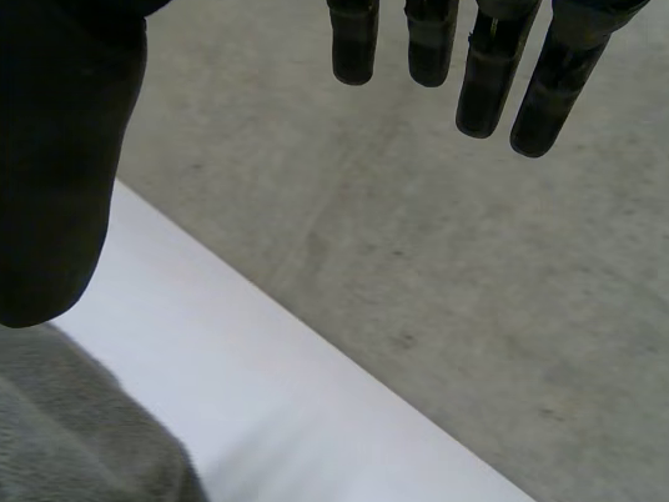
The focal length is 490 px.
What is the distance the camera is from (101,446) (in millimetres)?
286

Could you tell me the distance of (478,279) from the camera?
2.116 ft

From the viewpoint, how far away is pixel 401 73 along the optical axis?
659 mm

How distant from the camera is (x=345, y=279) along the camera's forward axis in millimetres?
708

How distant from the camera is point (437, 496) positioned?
1.720ft

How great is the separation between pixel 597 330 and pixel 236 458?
45.4 centimetres

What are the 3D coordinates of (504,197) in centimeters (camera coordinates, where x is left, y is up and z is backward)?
(-21.7, 6.8, -62.7)

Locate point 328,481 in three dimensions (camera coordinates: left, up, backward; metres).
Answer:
(0.005, -0.215, -0.454)

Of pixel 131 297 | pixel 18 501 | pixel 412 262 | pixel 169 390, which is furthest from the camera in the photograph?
pixel 412 262

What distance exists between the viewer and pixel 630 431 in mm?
595

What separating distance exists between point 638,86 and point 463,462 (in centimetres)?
50.1

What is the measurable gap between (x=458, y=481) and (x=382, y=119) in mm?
469

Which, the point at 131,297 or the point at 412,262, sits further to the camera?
the point at 412,262

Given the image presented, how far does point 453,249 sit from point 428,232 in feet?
0.13

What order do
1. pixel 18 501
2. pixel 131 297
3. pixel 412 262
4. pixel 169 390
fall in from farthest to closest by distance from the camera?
pixel 412 262, pixel 131 297, pixel 169 390, pixel 18 501

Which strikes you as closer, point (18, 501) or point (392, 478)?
point (18, 501)

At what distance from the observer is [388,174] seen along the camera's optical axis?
675mm

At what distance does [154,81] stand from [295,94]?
25.3cm

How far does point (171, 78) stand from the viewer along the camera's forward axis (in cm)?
78.0

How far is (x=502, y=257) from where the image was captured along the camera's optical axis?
2.077ft

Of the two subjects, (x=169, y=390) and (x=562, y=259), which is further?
(x=562, y=259)

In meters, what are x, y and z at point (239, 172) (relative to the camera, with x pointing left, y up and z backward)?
(0.146, 0.119, -0.753)

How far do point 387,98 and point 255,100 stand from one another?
202 mm
